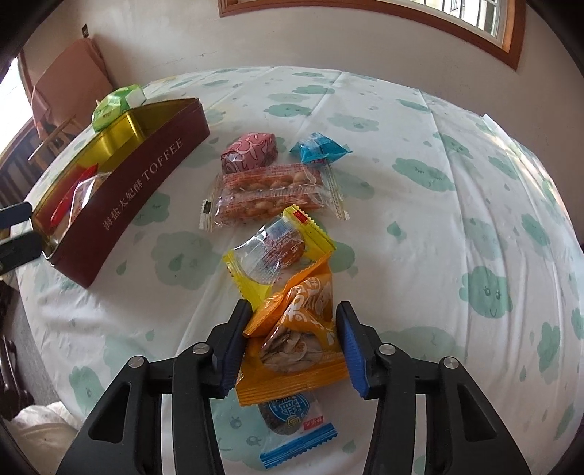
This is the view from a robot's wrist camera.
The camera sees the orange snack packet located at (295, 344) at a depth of 9.4 cm.
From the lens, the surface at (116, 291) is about 14.0 cm away.
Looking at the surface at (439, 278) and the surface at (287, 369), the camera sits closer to the surface at (287, 369).
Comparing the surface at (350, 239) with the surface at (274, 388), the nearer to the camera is the surface at (274, 388).
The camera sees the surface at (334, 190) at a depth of 16.4 cm.
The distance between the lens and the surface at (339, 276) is 14.4 cm.
